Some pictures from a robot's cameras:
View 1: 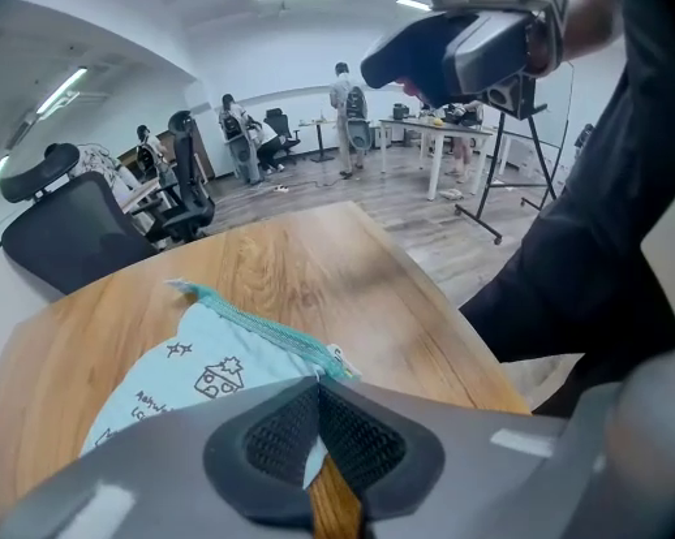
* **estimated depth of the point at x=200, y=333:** 128 mm.
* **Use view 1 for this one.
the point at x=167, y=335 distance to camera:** 134 mm.
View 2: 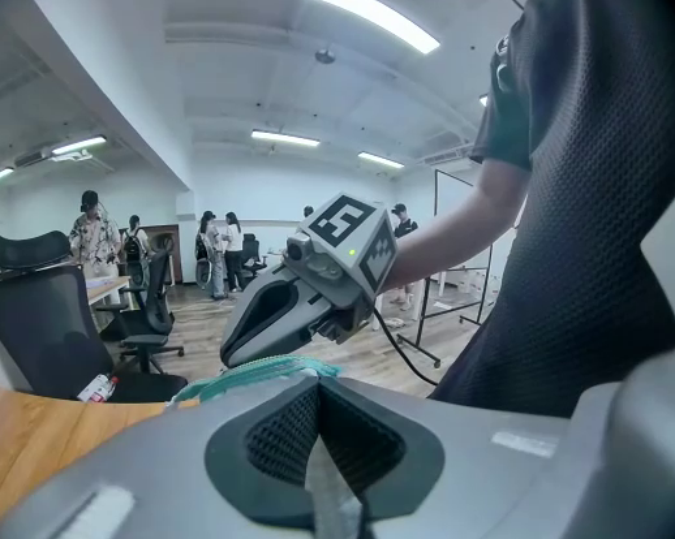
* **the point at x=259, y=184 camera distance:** 3814 mm.
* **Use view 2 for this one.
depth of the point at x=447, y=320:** 2534 mm.
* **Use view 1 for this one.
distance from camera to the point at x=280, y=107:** 2989 mm.
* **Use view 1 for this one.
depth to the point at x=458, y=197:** 1945 mm.
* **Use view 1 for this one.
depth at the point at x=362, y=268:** 189 mm.
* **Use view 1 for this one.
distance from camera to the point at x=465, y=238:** 1442 mm.
